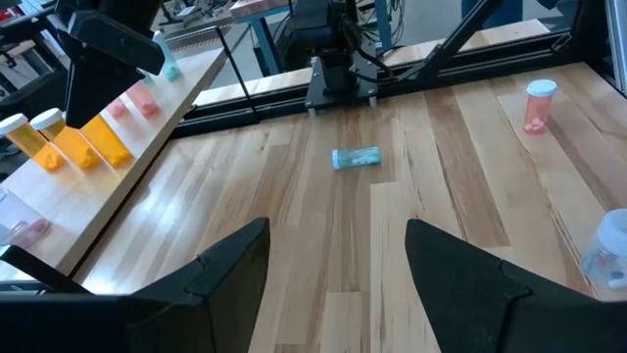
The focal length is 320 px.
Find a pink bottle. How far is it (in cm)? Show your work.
Location: (543, 87)
Opposite edges: (537, 134), (542, 79)
Size in pixels = sqrt((542 - 537)^2 + (134 - 79)^2) = 55 px
True size ≈ 6.7 cm
Depth = focal length * true size / size in pixels = 320 * 6.7 / 55 = 39.0 cm
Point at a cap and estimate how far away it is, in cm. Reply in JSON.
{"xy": [51, 116], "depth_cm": 29.8}
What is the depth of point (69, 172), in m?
0.343
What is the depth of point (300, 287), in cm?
33.6
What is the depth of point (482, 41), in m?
0.582
